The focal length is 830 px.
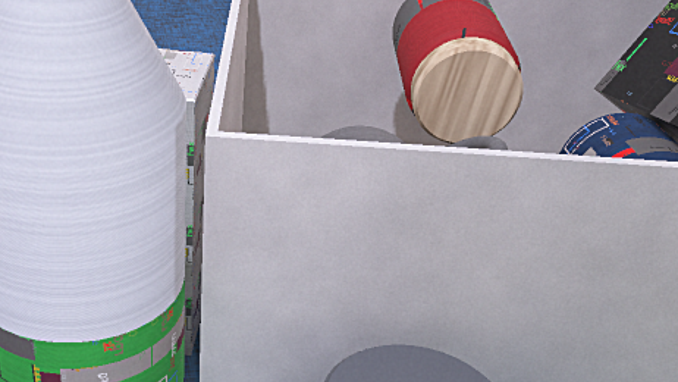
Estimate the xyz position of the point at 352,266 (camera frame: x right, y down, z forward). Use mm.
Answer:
(5, 31, 343)

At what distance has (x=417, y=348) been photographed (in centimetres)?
34.5

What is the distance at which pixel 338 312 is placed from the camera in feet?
1.167

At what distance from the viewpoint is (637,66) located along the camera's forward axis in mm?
532

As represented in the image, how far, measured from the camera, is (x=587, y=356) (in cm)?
37.3

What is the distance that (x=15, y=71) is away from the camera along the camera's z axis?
256mm

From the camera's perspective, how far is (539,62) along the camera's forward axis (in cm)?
62.2

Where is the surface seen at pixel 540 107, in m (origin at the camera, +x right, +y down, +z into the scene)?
(0.146, -0.060, 0.641)

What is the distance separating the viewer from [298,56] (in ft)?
2.001

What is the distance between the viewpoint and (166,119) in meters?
0.283

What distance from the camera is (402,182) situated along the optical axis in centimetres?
32.4
